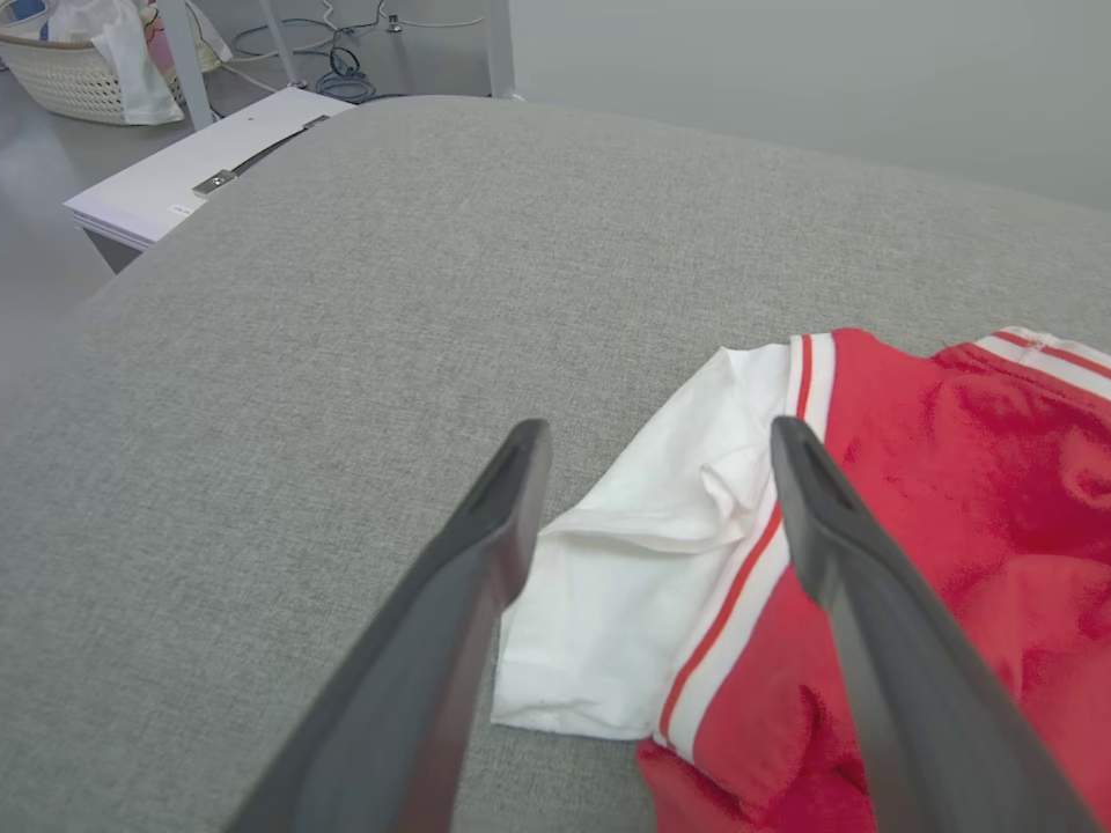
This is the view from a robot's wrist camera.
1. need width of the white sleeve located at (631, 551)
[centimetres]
4.8 centimetres
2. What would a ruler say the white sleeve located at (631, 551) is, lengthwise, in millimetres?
141 millimetres
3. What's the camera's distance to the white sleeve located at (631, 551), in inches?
6.8 inches
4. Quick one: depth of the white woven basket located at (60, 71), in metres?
0.906 metres
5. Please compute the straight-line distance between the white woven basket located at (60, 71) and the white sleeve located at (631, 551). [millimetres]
1368 millimetres
